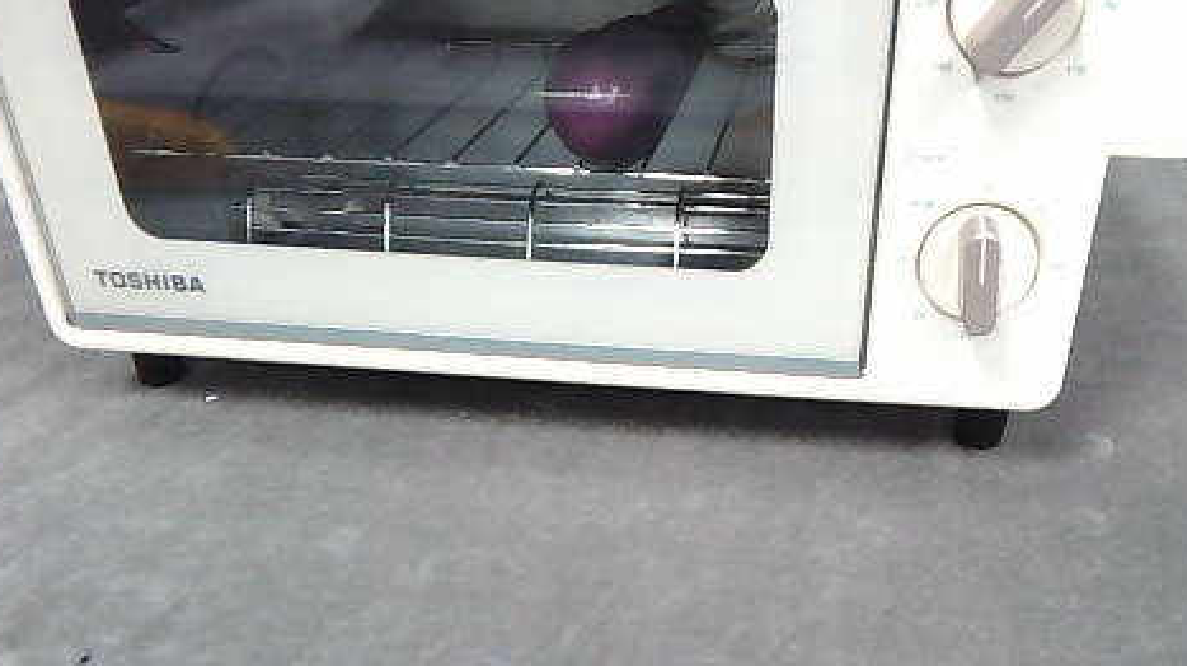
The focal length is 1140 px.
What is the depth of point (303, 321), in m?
0.405
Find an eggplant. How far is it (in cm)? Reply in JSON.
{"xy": [616, 85], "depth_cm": 34.9}
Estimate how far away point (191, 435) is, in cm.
41.8
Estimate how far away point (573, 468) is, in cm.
40.0
